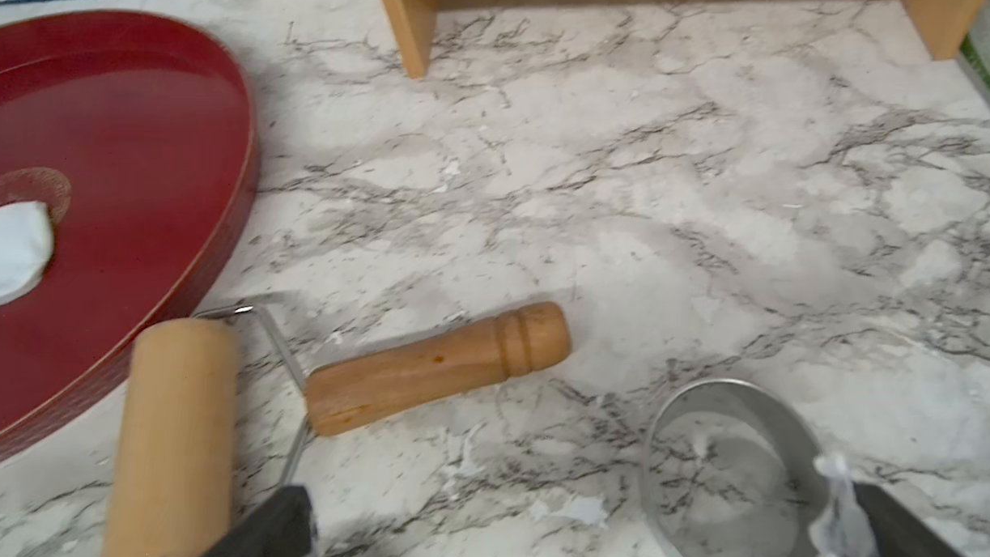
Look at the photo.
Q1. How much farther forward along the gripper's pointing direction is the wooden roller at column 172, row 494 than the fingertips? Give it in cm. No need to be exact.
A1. Approx. 7 centimetres

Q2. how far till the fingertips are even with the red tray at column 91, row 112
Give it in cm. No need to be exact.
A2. Approx. 28 centimetres

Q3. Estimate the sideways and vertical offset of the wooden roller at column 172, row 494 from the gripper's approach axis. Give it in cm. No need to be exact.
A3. Left: 15 centimetres; down: 9 centimetres

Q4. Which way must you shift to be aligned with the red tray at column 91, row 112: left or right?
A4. Left

